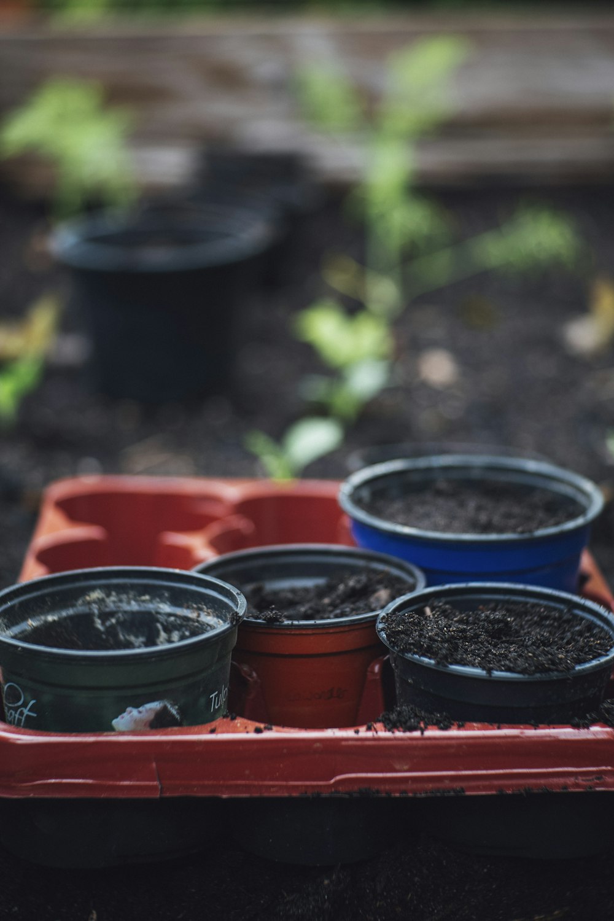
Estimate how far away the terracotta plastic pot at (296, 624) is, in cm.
142.4
